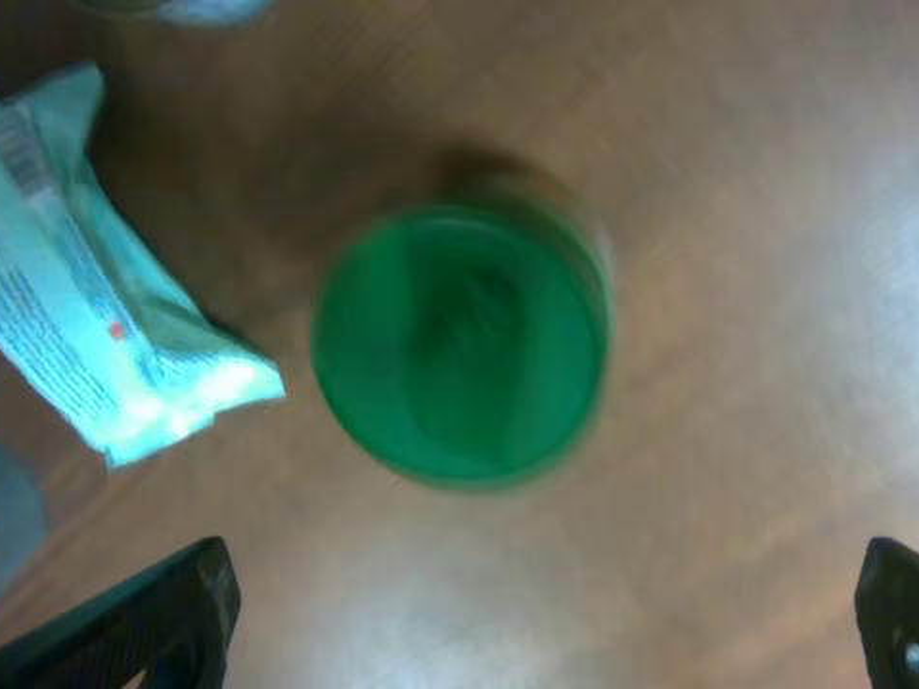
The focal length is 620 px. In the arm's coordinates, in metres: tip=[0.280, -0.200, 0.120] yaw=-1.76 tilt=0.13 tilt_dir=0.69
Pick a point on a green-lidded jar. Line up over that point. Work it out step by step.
Green-lidded jar: pixel (464, 318)
Spot straight below the gripper: (570, 431)
Offset right in the image ≈ -0.022 m
Offset up in the image ≈ 0.025 m
Image right, in the arm's axes = (cos(yaw), sin(yaw)) = (cos(-1.76), sin(-1.76)) = (-0.188, -0.982)
Image up, in the arm's axes = (-sin(yaw), cos(yaw)) = (0.982, -0.188)
Move = offset right · image right + offset up · image up = -0.022 · (-0.188, -0.982) + 0.025 · (0.982, -0.188) = (0.029, 0.017) m
New position = tip + move = (0.280, -0.200) + (0.029, 0.017) = (0.309, -0.183) m
Distance to move = √(0.029² + 0.017²) = 0.034 m
Lined up before the move (within 0.02 m)? 0.034 ≥ 0.02, so no
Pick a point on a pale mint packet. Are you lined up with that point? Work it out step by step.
Pale mint packet: pixel (92, 322)
Spot straight below the gripper: (570, 431)
Offset right in the image ≈ -0.157 m
Offset up in the image ≈ 0.003 m
Image right, in the arm's axes = (cos(yaw), sin(yaw)) = (cos(-1.76), sin(-1.76)) = (-0.188, -0.982)
Image up, in the arm's axes = (-sin(yaw), cos(yaw)) = (0.982, -0.188)
Move = offset right · image right + offset up · image up = -0.157 · (-0.188, -0.982) + 0.003 · (0.982, -0.188) = (0.032, 0.154) m
New position = tip + move = (0.280, -0.200) + (0.032, 0.154) = (0.312, -0.046) m
Distance to move = √(0.032² + 0.154²) = 0.157 m
Lined up (within 0.02 m)? 0.157 ≥ 0.02, so no
